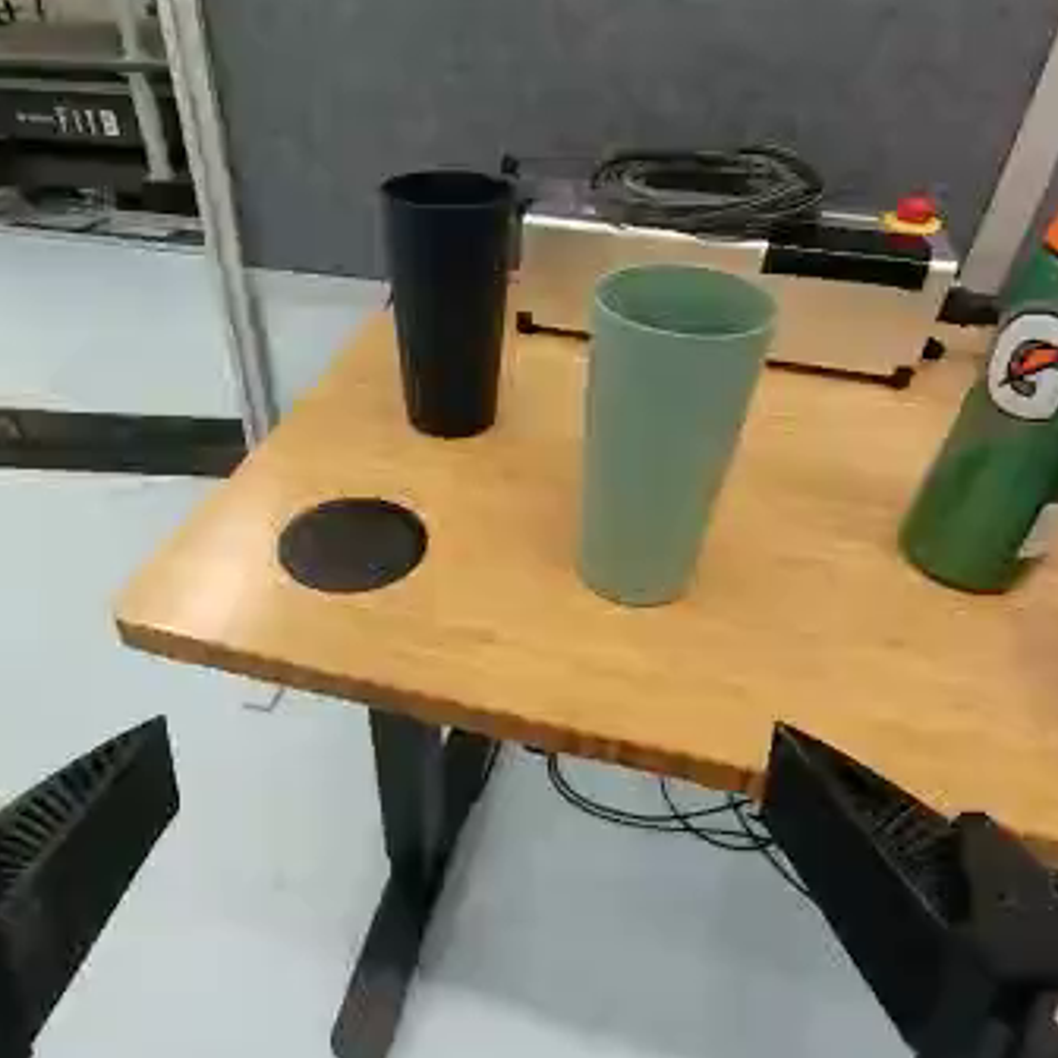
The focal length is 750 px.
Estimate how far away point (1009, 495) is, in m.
0.40
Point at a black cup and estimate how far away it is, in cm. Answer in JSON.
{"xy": [455, 303], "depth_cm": 49.3}
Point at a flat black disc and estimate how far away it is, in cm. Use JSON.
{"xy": [354, 549], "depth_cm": 46.7}
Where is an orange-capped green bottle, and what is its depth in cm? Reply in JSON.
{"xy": [1056, 417], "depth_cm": 36.7}
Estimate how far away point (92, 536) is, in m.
1.57
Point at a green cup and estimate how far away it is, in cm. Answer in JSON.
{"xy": [662, 448], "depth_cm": 35.7}
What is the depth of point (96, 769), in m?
0.15
